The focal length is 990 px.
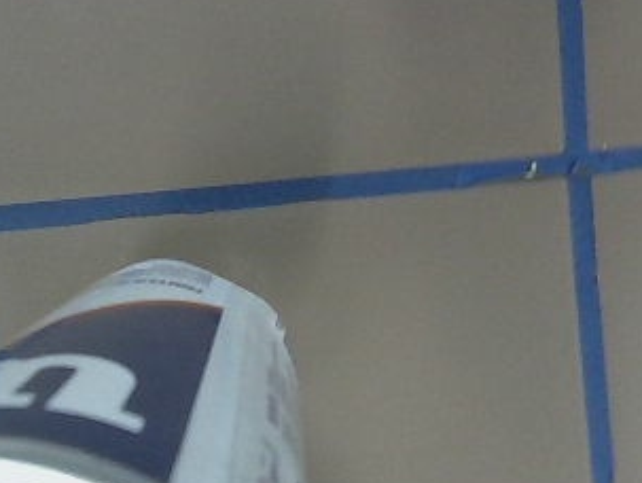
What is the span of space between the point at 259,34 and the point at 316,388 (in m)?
0.14

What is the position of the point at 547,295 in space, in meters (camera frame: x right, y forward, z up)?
(0.088, 0.396, -0.022)

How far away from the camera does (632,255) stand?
403mm

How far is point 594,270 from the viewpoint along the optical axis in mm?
400

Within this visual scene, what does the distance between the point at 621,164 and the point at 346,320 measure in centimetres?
12.5

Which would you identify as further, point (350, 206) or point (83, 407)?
point (350, 206)

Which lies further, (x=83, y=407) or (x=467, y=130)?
(x=467, y=130)

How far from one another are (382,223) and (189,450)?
258 mm

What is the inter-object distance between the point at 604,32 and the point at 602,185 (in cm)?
5.9

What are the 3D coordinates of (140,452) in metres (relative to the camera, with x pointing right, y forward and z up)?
(-0.023, 0.125, -0.027)

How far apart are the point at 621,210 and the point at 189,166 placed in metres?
0.17

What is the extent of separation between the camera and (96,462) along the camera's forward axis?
0.390 ft

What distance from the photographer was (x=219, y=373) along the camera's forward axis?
16.8 centimetres

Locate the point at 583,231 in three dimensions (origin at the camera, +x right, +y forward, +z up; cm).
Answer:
(10.2, 40.0, 0.3)

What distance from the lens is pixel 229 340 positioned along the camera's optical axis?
0.20 m

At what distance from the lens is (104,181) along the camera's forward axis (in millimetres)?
365

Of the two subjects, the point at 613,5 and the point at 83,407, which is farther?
the point at 613,5

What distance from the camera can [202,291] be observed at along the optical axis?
0.921 feet

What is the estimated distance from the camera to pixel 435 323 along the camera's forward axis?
387 millimetres

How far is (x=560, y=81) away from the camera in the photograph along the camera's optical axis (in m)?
0.40

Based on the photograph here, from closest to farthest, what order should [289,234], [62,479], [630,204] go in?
1. [62,479]
2. [289,234]
3. [630,204]

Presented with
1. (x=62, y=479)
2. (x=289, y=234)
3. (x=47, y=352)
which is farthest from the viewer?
(x=289, y=234)
